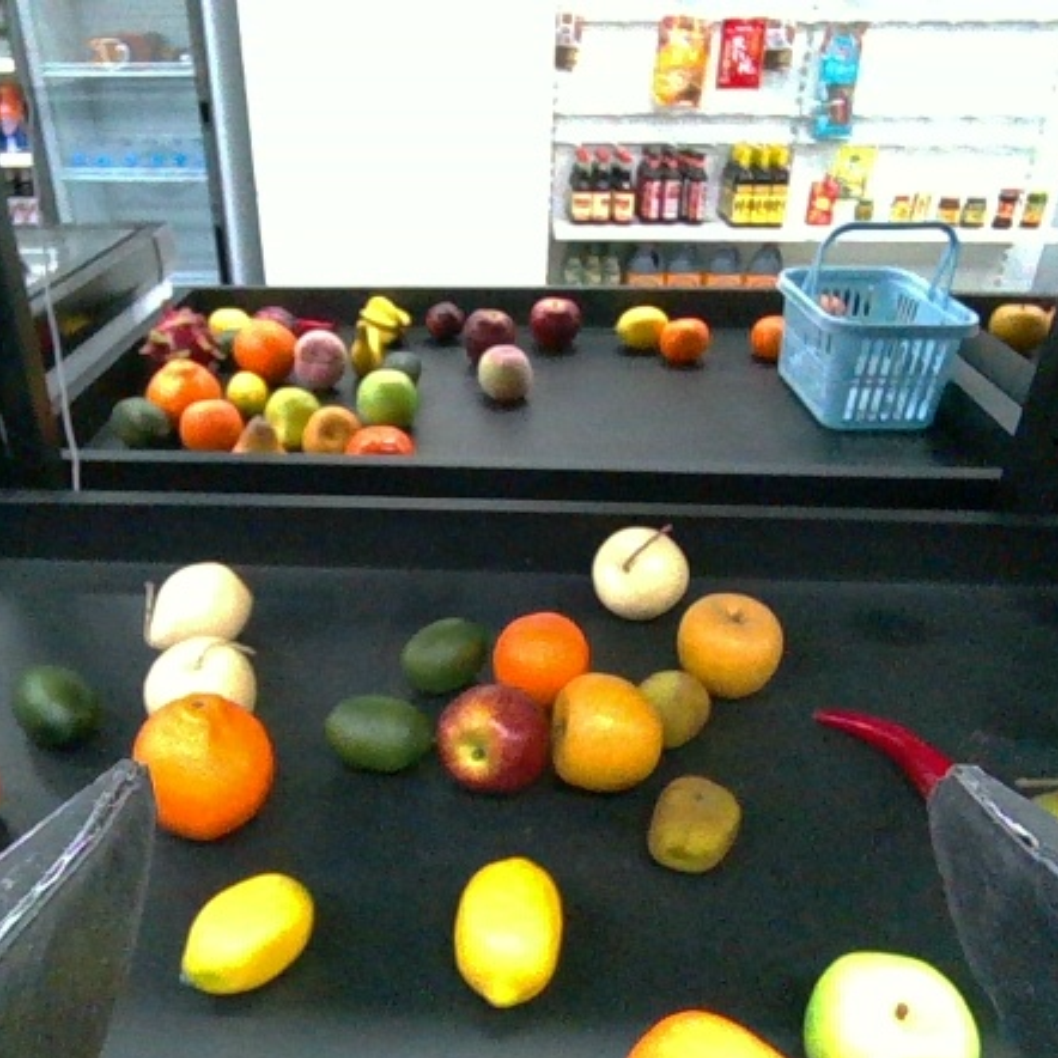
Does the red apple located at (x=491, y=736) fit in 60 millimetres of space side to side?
no
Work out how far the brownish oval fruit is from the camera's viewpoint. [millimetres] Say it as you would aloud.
six hundred thirty-five millimetres
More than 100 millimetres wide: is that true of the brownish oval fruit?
no
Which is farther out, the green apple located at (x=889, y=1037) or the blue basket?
the blue basket
